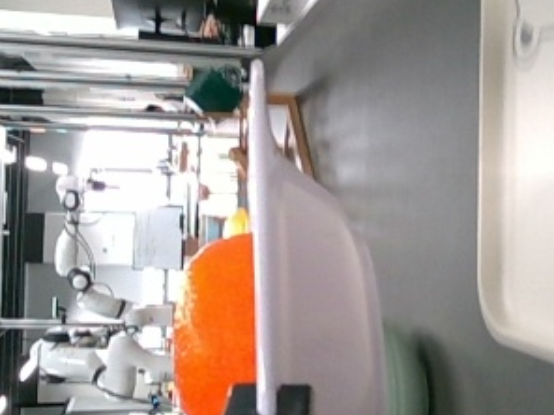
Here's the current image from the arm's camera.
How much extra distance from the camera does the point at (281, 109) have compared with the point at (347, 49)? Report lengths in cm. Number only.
37.3

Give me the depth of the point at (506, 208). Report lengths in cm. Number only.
42.7

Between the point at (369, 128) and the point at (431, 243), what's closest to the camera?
point at (431, 243)

